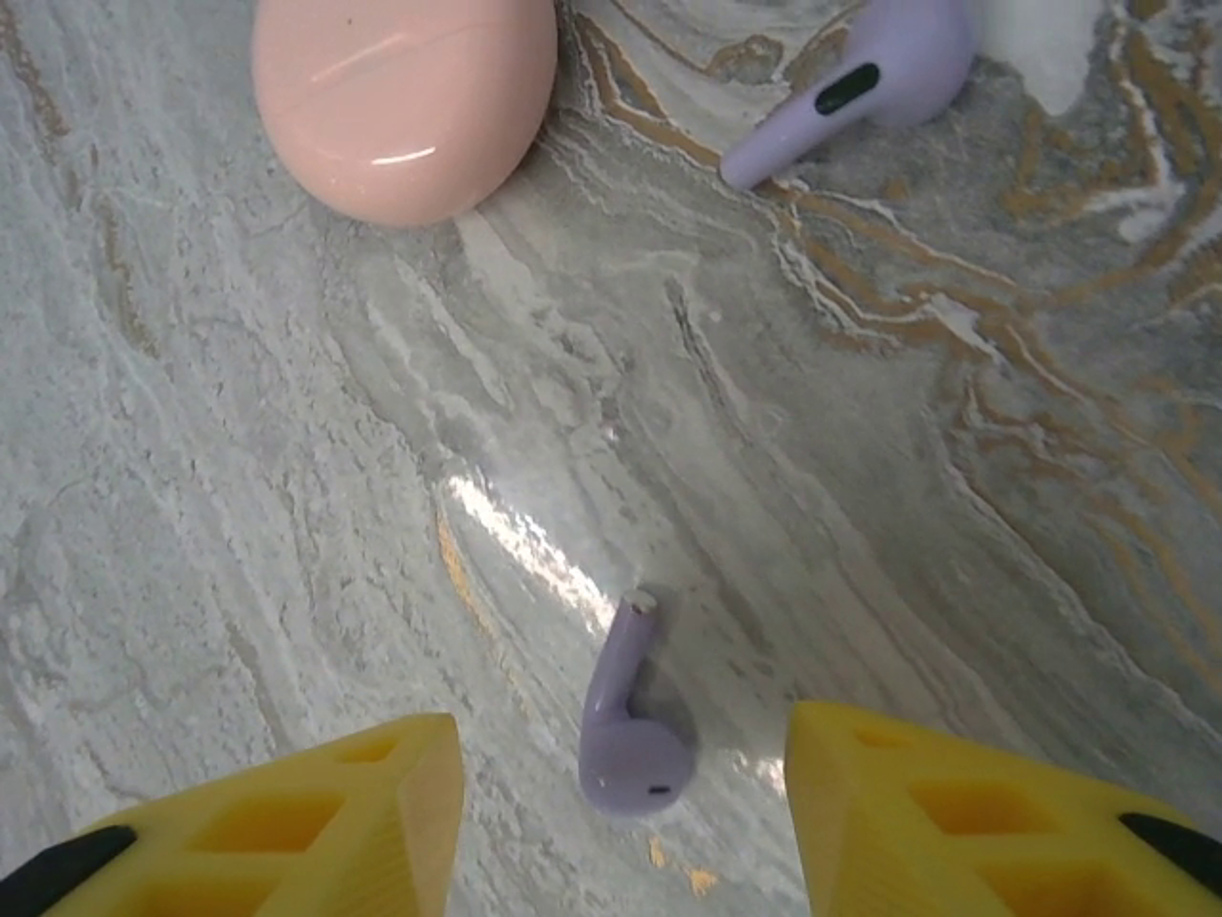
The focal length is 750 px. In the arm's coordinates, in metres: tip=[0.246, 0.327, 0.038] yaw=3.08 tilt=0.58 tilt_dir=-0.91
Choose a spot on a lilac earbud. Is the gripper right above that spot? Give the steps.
Lilac earbud: pixel (631, 736)
Where the gripper would land: (679, 686)
Gap right in the image ≈ -0.006 m
Gap up in the image ≈ -0.006 m
Image right, in the arm's axes = (cos(yaw), sin(yaw)) = (cos(3.08), sin(3.08)) = (-0.998, 0.062)
Image up, in the arm's axes = (-sin(yaw), cos(yaw)) = (-0.062, -0.998)
Move = gap right · image right + gap up · image up = -0.006 · (-0.998, 0.062) + (-0.006) · (-0.062, -0.998) = (0.006, 0.006) m
Goal = tip + move = (0.246, 0.327) + (0.006, 0.006) = (0.252, 0.333) m
Length of the move = √(0.006² + 0.006²) = 0.008 m
Lined up (within 0.02 m)? 0.008 < 0.02, so yes
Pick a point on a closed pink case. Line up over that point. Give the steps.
Closed pink case: pixel (407, 98)
Where the gripper would land: (679, 686)
Gap right in the image ≈ -0.029 m
Gap up in the image ≈ 0.085 m
Image right, in the arm's axes = (cos(yaw), sin(yaw)) = (cos(3.08), sin(3.08)) = (-0.998, 0.062)
Image up, in the arm's axes = (-sin(yaw), cos(yaw)) = (-0.062, -0.998)
Move = gap right · image right + gap up · image up = -0.029 · (-0.998, 0.062) + 0.085 · (-0.062, -0.998) = (0.024, -0.087) m
Goal = tip + move = (0.246, 0.327) + (0.024, -0.087) = (0.270, 0.240) m
Length of the move = √(0.024² + (-0.087)²) = 0.090 m
Lined up to begin with (within 0.02 m)? 0.090 ≥ 0.02, so no
